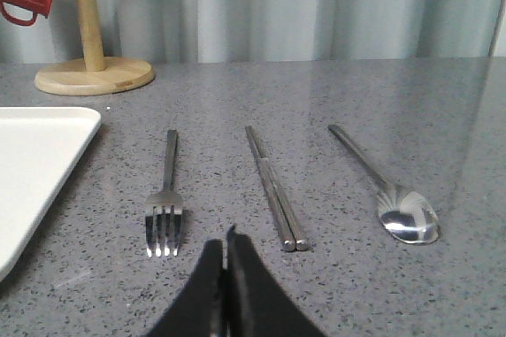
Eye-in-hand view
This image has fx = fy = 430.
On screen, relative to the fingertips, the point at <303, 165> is higher.
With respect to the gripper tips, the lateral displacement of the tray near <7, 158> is 18.2 cm to the left.
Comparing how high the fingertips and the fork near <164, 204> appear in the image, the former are lower.
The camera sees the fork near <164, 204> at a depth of 27.4 cm.
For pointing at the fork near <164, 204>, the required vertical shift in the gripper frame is down.
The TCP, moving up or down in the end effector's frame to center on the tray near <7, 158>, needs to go 6.3 cm down.
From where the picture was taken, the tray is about 36.5 cm away.
